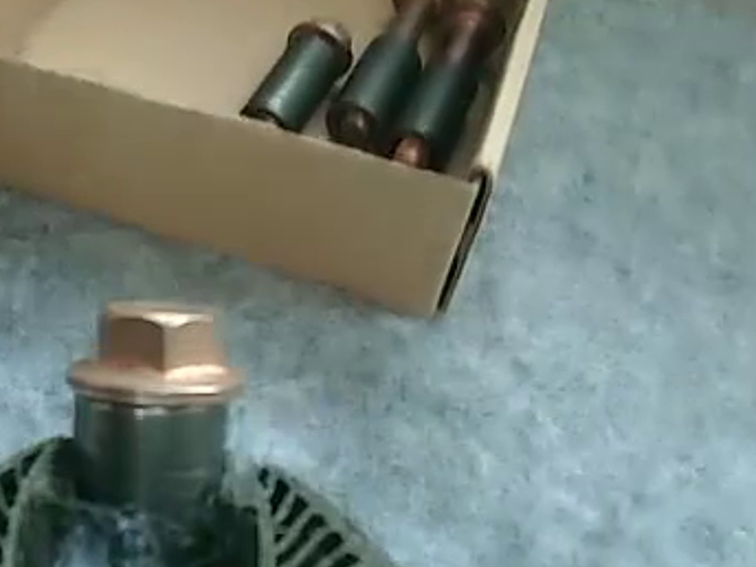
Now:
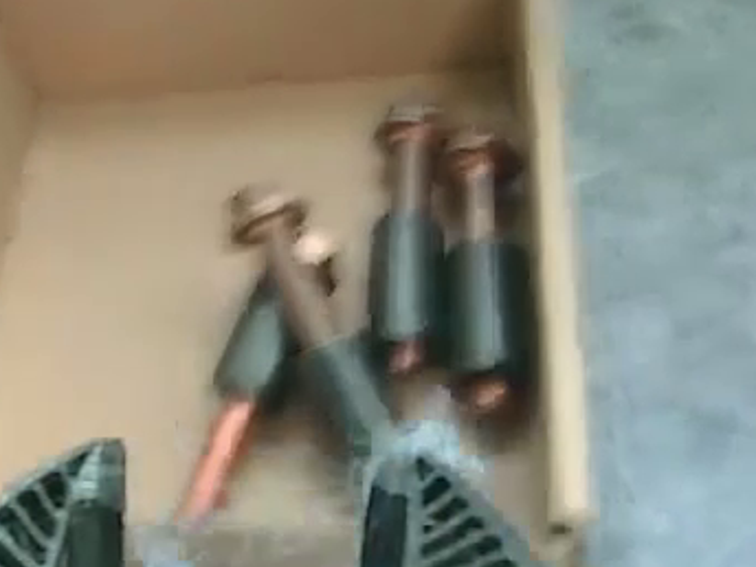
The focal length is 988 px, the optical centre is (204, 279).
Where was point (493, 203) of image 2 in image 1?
[470, 46]
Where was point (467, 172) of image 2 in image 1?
[460, 22]
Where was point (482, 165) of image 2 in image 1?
[473, 20]
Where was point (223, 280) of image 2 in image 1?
[246, 47]
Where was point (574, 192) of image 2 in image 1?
[534, 74]
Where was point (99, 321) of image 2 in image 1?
[137, 44]
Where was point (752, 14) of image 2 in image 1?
[704, 9]
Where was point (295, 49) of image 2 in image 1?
out of view
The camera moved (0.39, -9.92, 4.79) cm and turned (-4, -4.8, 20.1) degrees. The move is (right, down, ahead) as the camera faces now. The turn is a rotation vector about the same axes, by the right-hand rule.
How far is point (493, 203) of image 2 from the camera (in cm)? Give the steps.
Same point in image 1: (470, 46)
Lens distortion: small
Without the rotation = (470, 46) rotated by (4, 4.8, -20.1) degrees = (452, -129)
Disparity in y = -129 − 203 = -332 px
Pixels from centre = -129 − 279 = -408 px
Depth = (focal length × move down − pixels from centre × move ahead) / disparity = (988 × (-9.92) − (-408) × 4.79) / (-332) = (-9800.96 − (-1954.32)) / (-332) = -7846.64 / (-332) = 23.6 cm
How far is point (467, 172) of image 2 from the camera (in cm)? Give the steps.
Same point in image 1: (460, 22)
Lens distortion: small
Without the rotation = (460, 22) rotated by (4, 4.8, -20.1) degrees = (434, -150)
Disparity in y = -150 − 172 = -322 px
Pixels from centre = -150 − 279 = -429 px
Depth = (focal length × move down − pixels from centre × move ahead) / disparity = (988 × (-9.92) − (-429) × 4.79) / (-322) = (-9800.96 − (-2054.91)) / (-322) = -7746.05 / (-322) = 24.1 cm
